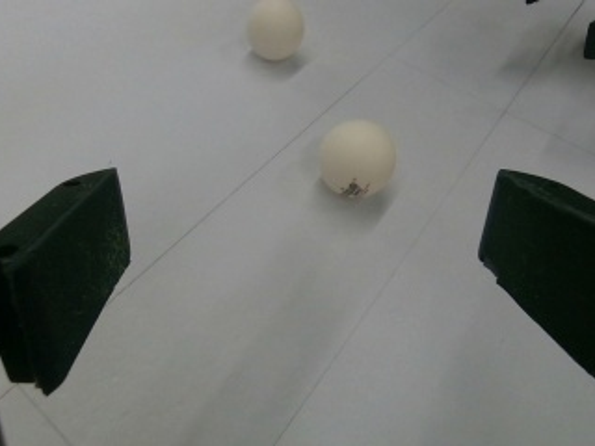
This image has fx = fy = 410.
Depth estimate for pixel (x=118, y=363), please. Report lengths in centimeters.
15.9
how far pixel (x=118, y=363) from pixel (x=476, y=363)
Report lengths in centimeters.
15.2
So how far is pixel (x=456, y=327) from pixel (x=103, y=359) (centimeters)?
15.4
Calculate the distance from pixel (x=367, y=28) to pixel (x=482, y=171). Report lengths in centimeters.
16.0
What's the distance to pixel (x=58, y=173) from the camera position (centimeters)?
21.0
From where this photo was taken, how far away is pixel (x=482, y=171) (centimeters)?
24.8
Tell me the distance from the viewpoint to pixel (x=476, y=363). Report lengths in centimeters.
17.8
